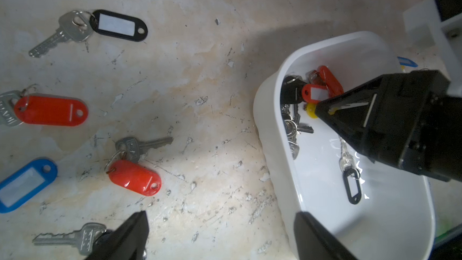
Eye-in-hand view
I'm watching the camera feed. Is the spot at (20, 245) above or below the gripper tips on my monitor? below
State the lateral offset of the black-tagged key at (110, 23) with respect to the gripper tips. left by 10.9 cm
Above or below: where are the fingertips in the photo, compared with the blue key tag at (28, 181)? below
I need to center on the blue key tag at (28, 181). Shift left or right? left
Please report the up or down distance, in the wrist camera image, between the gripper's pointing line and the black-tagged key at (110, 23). up by 8.6 cm
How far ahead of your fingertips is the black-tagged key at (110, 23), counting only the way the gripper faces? about 12.5 cm
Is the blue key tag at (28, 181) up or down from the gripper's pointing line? down
